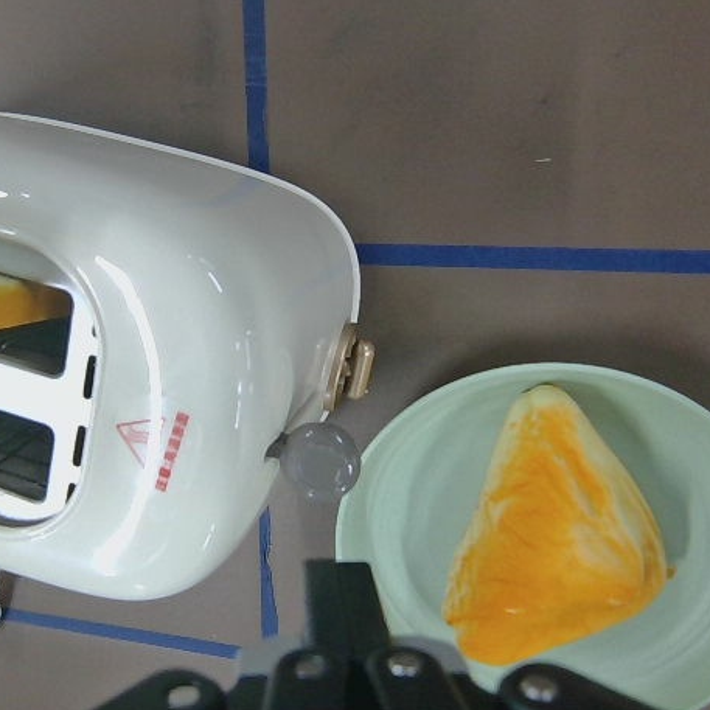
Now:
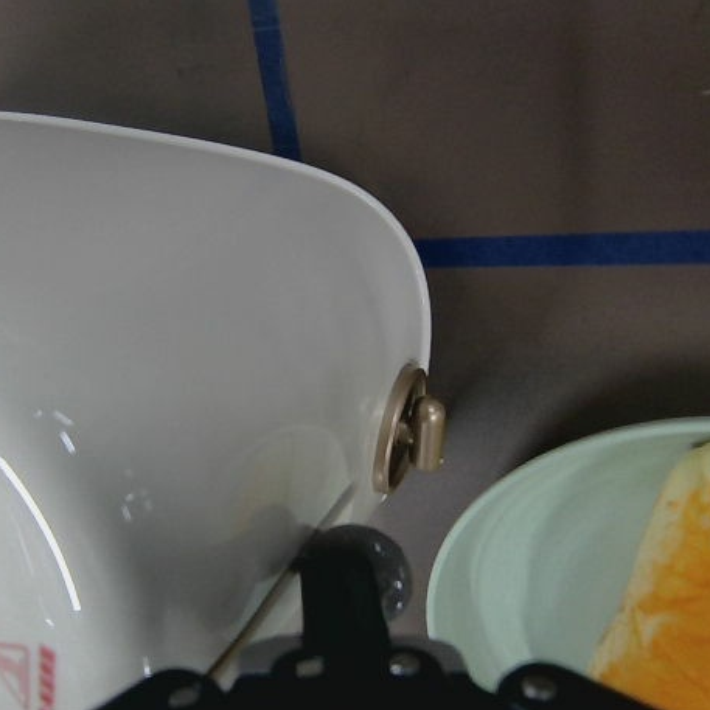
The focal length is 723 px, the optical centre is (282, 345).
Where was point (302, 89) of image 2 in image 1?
[276, 129]
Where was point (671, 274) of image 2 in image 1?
[513, 274]
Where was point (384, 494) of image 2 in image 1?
[327, 412]
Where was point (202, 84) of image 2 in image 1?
[199, 117]
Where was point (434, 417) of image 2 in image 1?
[367, 353]
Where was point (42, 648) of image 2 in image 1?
[179, 415]
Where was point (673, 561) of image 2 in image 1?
[513, 462]
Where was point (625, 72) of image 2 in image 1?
[491, 142]
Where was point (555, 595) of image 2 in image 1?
[426, 518]
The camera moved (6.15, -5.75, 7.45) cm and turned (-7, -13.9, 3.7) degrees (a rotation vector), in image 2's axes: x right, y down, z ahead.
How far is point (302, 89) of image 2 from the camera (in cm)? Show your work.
Same point in image 1: (276, 129)
Lens distortion: small
Without the rotation = (276, 129) rotated by (7, 13.9, -3.7) degrees = (440, 16)
Disparity in x = 440 − 302 = 138 px
Pixels from centre = 440 − 282 = 158 px
Depth = (focal length × move right − pixels from centre × move ahead) ÷ disparity = (723 × 6.15 − 158 × 7.45) ÷ 138 = (4446.45 − 1177.1) ÷ 138 = 3269.35 ÷ 138 = 23.7 cm
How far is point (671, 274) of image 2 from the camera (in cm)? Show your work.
Same point in image 1: (513, 274)
Lens distortion: small
Without the rotation = (513, 274) rotated by (7, 13.9, -3.7) degrees = (726, 146)
Disparity in y = 146 − 274 = -128 px
Pixels from centre = 146 − 345 = -199 px
Depth = (focal length × move down − pixels from centre × move ahead) ÷ disparity = (723 × (-5.75) − (-199) × 7.45) ÷ (-128) = (-4157.25 − (-1482.55)) ÷ (-128) = -2674.7 ÷ (-128) = 20.9 cm
